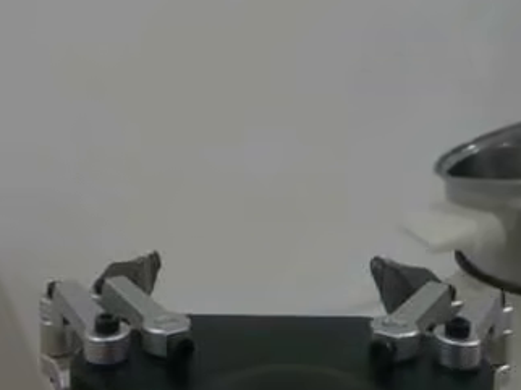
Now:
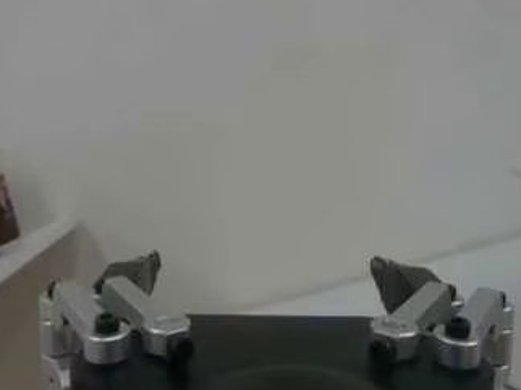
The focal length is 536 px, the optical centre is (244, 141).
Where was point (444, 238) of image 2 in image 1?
[352, 293]
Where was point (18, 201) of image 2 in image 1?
out of view
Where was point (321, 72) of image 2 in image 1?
[240, 127]
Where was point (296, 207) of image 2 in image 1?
[211, 259]
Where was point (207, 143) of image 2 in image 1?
[126, 191]
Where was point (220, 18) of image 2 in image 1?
[146, 70]
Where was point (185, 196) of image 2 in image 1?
[100, 244]
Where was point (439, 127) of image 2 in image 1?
[349, 185]
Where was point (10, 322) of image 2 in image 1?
out of view
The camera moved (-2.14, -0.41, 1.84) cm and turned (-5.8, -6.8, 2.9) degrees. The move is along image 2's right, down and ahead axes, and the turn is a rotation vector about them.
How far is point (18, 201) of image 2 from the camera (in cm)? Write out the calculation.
In image 1: out of view, so can't triangulate
Depth ≈ 78.6 cm
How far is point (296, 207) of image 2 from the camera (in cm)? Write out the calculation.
In image 1: (211, 259)
Lens distortion: small
With the camera's turn undone = (211, 259) rotated by (5.8, 6.8, -2.9) degrees = (279, 203)
Shift in x = 279 - 296 = -17 px
Pixels from centre = 279 - 244 = 35 px
Depth = (focal length * move right - pixels from centre * move ahead) / shift = (536 * (-2.14) - 35 * 1.84) / (-17) = (-1147.04 - 64.4) / (-17) = -1211.44 / (-17) = 71.3 cm
